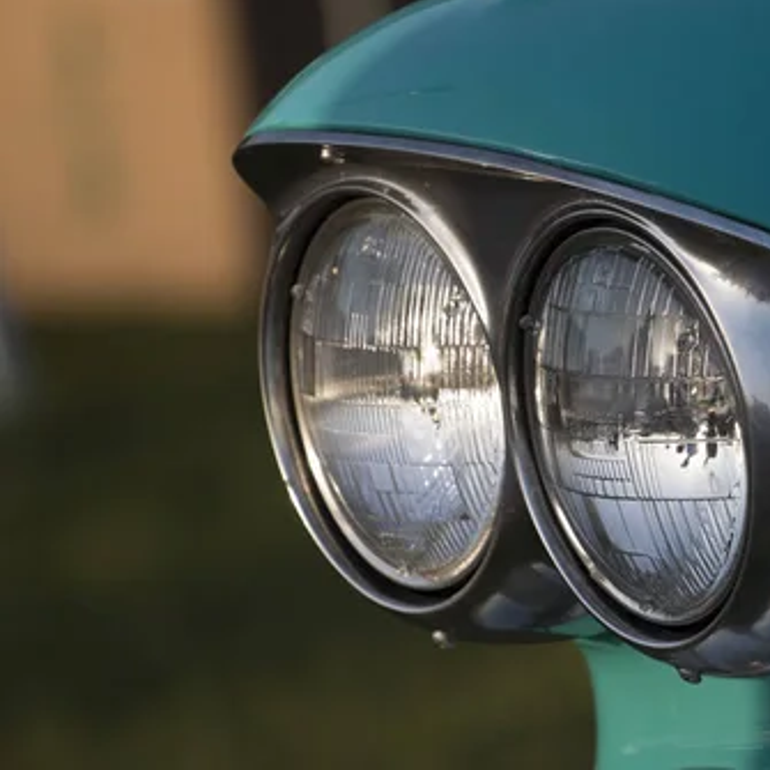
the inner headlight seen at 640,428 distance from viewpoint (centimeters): 122
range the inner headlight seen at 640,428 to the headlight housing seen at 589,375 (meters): 0.03
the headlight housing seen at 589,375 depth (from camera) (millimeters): 1223
